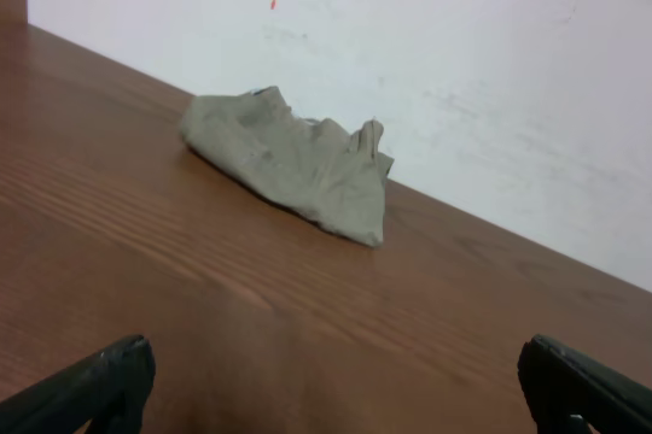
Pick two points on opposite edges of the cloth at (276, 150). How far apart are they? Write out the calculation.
Physical size ≈ 25.1 cm
Opposite edges: (183, 119), (384, 187)
Size in the image = sqrt((384 - 183)^2 + (187 - 119)^2) = 212 px
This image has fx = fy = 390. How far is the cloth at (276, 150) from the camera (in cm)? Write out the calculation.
Depth = focal length * physical size / size in the image = 390 * 25.1 / 212 = 46.2 cm
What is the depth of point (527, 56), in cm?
52.1
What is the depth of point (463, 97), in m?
0.56
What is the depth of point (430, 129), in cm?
58.6
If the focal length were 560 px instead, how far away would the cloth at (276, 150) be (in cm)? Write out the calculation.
Depth = focal length * physical size / size in the image = 560 * 25.1 / 212 = 66.3 cm
